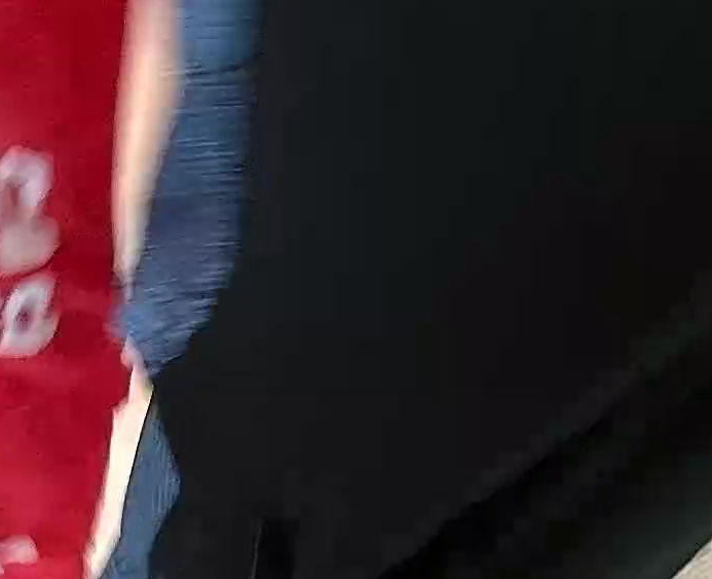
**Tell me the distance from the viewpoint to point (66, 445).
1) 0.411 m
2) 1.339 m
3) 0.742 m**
1

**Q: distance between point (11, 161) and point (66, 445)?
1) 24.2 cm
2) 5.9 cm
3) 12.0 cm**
1

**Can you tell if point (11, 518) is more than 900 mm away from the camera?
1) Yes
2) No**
2

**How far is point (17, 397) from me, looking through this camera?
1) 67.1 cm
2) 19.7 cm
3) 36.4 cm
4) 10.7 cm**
3

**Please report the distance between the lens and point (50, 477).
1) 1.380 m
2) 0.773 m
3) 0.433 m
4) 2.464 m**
3

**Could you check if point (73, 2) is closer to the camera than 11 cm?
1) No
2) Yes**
1

